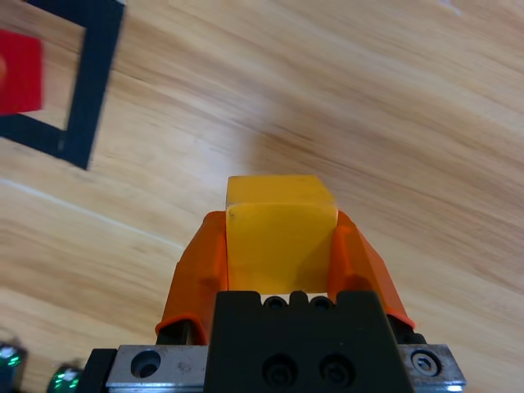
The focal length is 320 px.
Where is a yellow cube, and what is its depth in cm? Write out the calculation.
Location: (281, 217)
Opposite edges: (227, 234), (331, 234)
Apparent size = 331 − 227 = 104 px
Physical size ≈ 4.0 cm
Depth = focal length × physical size / apparent size = 320 × 4.0 / 104 = 12.3 cm
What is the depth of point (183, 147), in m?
0.201
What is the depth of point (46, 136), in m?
0.201
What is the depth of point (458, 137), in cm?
19.2
